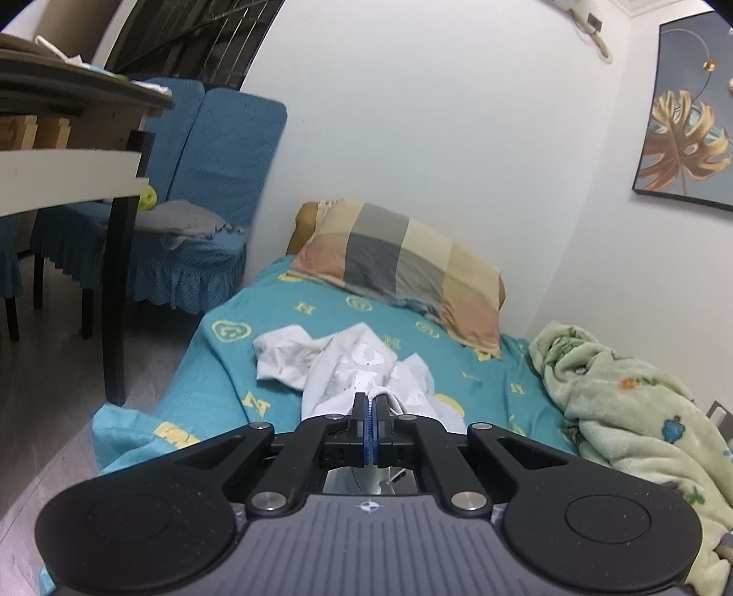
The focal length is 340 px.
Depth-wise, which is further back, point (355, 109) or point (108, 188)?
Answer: point (355, 109)
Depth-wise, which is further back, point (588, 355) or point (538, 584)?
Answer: point (588, 355)
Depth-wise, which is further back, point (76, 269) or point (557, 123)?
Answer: point (557, 123)
